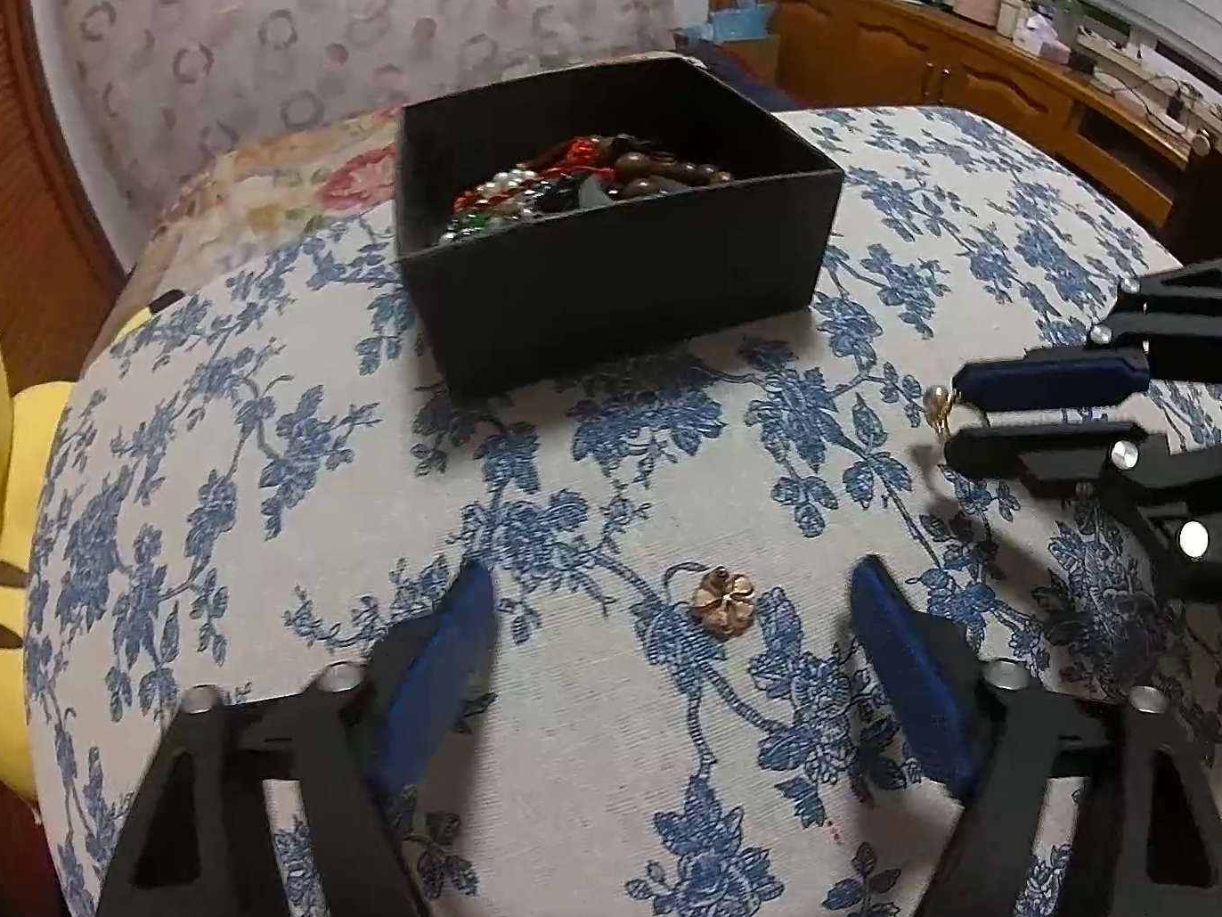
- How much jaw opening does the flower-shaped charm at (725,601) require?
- 15 mm.
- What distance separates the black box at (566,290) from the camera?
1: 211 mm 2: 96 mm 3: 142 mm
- 3
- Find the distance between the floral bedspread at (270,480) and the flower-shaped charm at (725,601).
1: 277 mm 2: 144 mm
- 2
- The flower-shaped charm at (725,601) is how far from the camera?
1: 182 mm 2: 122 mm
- 2
